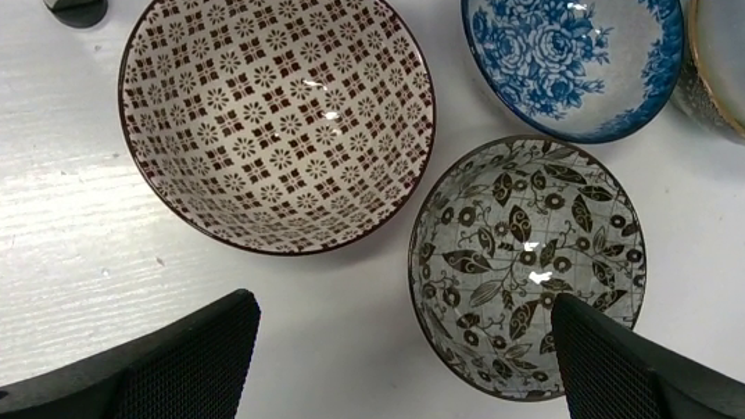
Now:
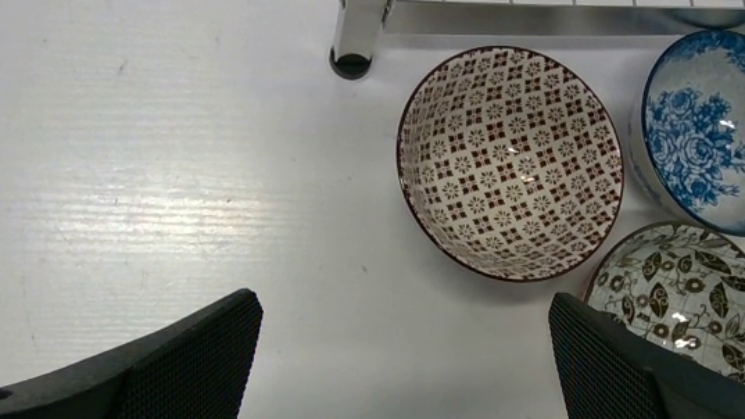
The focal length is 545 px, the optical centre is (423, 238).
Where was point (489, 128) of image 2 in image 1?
[277, 61]
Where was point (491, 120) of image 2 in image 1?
[277, 50]
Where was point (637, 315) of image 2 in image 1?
[498, 246]
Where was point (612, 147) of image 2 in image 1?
[415, 63]
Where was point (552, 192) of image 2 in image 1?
[368, 126]
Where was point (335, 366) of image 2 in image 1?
hidden
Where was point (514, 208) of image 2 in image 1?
[328, 154]
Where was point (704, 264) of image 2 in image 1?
[557, 177]
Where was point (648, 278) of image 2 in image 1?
[502, 202]
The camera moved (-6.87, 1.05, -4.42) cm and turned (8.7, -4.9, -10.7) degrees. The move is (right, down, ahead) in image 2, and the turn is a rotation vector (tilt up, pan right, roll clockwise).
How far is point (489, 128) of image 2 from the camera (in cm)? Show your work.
Match in image 1: (277, 61)
Lens distortion: small
Corrected for the turn = (277, 61) rotated by (-8.7, 4.9, 10.7) degrees = (356, 132)
Shift in x = 356 - 489 = -133 px
Pixels from centre = 356 - 423 = -67 px
Depth = (focal length * move right - pixels from centre * move ahead) / shift = (545 * (-6.87) - (-67) * (-4.42)) / (-133) = (-3744.15 - 296.14) / (-133) = -4040.29 / (-133) = 30.4 cm
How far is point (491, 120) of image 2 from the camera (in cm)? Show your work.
Match in image 1: (277, 50)
Lens distortion: small
Corrected for the turn = (277, 50) rotated by (-8.7, 4.9, 10.7) degrees = (358, 123)
Shift in x = 358 - 491 = -133 px
Pixels from centre = 358 - 423 = -65 px
Depth = (focal length * move right - pixels from centre * move ahead) / shift = (545 * (-6.87) - (-65) * (-4.42)) / (-133) = (-3744.15 - 287.3) / (-133) = -4031.45 / (-133) = 30.3 cm
